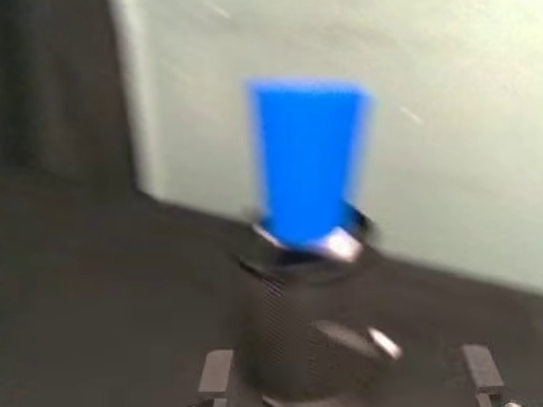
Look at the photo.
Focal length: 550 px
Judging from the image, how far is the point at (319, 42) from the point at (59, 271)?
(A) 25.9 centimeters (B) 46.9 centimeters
B

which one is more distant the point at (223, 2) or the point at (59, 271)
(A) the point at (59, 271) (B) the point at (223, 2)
B

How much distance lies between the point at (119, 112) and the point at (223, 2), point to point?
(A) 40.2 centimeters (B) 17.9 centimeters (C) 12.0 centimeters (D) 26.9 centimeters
D

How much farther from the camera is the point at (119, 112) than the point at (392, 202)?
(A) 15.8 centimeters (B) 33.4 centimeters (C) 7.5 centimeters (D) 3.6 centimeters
A

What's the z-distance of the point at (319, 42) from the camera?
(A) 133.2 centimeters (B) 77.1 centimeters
B

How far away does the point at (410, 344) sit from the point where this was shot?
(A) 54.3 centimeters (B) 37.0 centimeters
B

